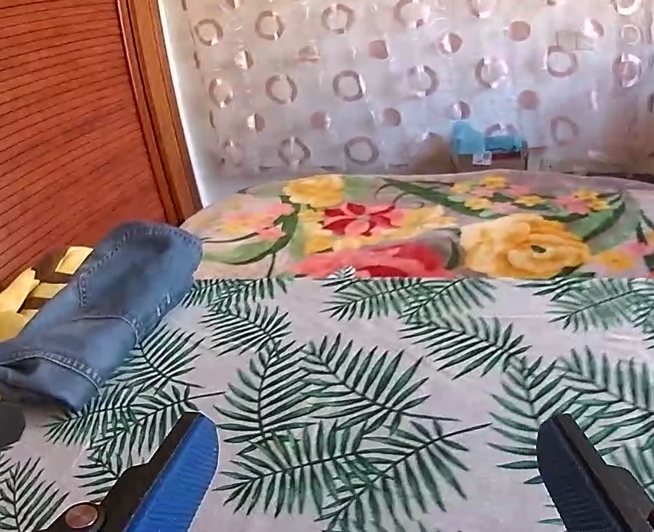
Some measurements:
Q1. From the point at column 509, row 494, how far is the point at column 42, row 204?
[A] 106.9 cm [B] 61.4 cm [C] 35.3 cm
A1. A

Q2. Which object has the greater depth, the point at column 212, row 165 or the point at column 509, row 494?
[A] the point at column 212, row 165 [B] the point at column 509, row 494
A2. A

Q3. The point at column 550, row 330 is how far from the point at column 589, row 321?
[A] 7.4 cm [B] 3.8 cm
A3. B

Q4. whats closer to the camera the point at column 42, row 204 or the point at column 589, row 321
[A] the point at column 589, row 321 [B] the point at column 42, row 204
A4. A

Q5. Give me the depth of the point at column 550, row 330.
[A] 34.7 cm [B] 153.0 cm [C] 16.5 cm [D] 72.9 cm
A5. A

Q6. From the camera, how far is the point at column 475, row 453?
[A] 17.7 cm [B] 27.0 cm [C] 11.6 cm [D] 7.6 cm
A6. B

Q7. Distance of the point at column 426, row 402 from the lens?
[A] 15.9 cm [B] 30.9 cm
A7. B

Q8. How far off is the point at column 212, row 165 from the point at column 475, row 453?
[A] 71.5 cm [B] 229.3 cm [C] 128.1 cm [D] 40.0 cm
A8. B

